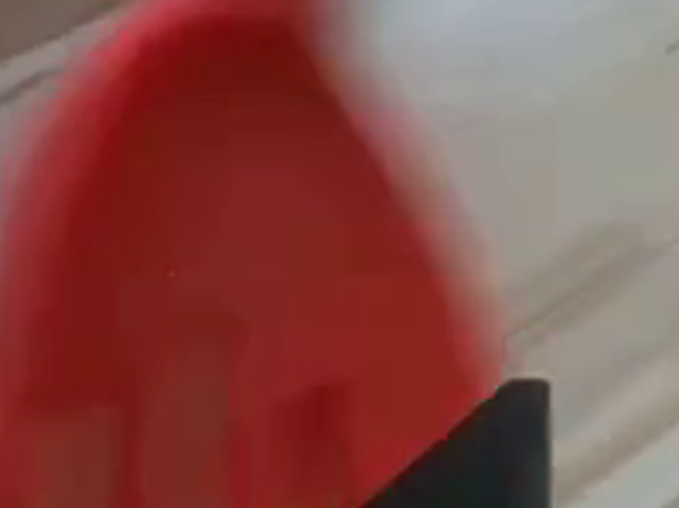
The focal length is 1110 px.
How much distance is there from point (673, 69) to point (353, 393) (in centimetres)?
5.7

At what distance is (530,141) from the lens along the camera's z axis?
13.3cm

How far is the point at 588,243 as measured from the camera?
13.8cm

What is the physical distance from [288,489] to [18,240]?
3.9 cm

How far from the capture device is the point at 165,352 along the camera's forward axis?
12.2 cm

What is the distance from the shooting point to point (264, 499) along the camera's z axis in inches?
5.00

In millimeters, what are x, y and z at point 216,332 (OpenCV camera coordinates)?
(-12, 8, 123)

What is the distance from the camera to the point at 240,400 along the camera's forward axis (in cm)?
12.5

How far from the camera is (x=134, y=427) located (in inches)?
4.83

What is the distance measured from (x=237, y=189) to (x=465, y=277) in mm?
30

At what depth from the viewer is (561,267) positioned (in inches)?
5.41

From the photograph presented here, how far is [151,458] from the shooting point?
12.4 cm

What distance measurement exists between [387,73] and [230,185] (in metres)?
0.022

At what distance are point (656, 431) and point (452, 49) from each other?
0.193ft

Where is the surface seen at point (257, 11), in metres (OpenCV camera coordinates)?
(-0.008, -0.025, 0.119)

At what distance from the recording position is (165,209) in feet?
0.394

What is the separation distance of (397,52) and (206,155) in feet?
0.082

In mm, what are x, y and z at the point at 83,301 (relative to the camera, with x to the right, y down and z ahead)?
(-25, 5, 120)
